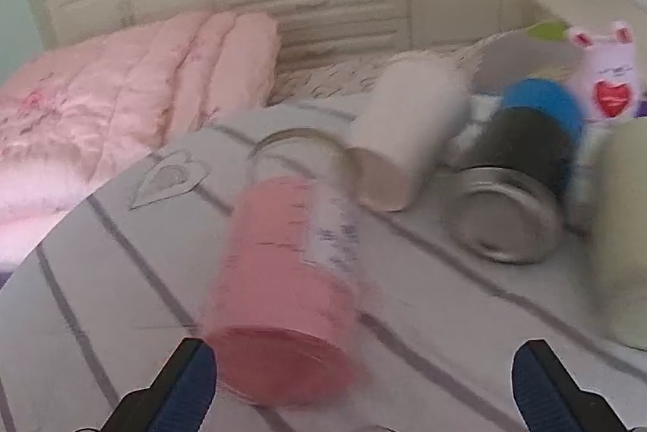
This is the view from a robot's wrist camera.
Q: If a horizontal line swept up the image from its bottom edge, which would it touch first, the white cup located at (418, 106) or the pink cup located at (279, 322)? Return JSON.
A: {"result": "the pink cup"}
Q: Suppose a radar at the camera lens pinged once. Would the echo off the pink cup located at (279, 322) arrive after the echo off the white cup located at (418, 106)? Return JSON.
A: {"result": "no"}
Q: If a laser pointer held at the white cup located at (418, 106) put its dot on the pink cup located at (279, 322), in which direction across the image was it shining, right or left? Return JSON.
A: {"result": "left"}
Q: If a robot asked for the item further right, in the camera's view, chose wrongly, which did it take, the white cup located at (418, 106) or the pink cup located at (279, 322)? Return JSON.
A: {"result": "the pink cup"}
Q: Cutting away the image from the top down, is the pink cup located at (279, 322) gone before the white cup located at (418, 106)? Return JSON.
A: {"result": "no"}
